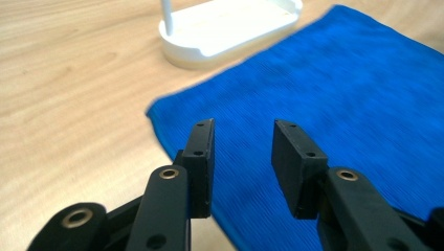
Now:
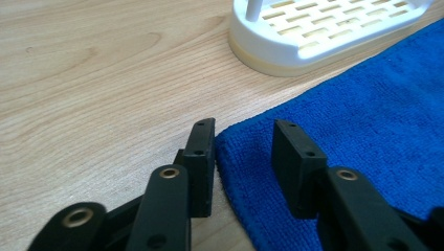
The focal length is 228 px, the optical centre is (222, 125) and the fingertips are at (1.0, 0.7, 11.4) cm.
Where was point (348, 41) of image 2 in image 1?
[242, 41]
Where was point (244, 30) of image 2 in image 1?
[165, 42]
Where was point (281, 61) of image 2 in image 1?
[192, 58]
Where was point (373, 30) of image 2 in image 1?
[261, 33]
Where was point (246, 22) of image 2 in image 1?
[166, 37]
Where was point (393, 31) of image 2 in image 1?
[275, 32]
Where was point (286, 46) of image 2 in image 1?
[191, 49]
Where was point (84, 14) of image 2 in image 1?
[61, 46]
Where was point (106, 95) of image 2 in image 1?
[79, 93]
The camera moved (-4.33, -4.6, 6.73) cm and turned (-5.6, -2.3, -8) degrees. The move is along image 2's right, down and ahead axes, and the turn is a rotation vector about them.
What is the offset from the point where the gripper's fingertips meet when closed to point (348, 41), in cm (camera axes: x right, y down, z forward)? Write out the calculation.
In image 1: (242, 41)
Lens distortion: small
Corrected for the turn = (242, 41) rotated by (5.6, 2.3, 8) degrees = (266, 19)
Disparity in x = 266 - 348 = -82 px
Pixels from centre = 266 - 222 = 44 px
Depth = (focal length * move right - pixels from centre * move ahead) / disparity = (228 * (-4.33) - 44 * 6.73) / (-82) = (-987.24 - 296.12) / (-82) = -1283.36 / (-82) = 15.7 cm
Right of the camera = (x - centre x) * depth / focal length = (348 - 222) * 15.7 / 228 = 8.7 cm
Down from the camera = (y - centre y) * depth / focal length = (41 - 125) * 15.7 / 228 = -5.8 cm
Offset = (right, down, depth) - fingertips = (8.7, -5.8, 15.7) - (1.0, 0.7, 11.4) = (7.7, -6.5, 4.3) cm
If I closed now, would that point be between the fingertips? no
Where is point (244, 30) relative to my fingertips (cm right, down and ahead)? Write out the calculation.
In image 1: (165, 42)
Lens distortion: small
Corrected for the turn = (165, 42) rotated by (5.6, 2.3, 8) degrees = (186, 10)
Disparity in x = 186 - 244 = -58 px
Pixels from centre = 186 - 222 = -36 px
Depth = (focal length * move right - pixels from centre * move ahead) / disparity = (228 * (-4.33) - (-36) * 6.73) / (-58) = (-987.24 - (-242.28)) / (-58) = -744.96 / (-58) = 12.8 cm
Right of the camera = (x - centre x) * depth / focal length = (244 - 222) * 12.8 / 228 = 1.2 cm
Down from the camera = (y - centre y) * depth / focal length = (30 - 125) * 12.8 / 228 = -5.3 cm
Offset = (right, down, depth) - fingertips = (1.2, -5.3, 12.8) - (1.0, 0.7, 11.4) = (0.2, -6.0, 1.4) cm
If I closed now, would that point be between the fingertips? no
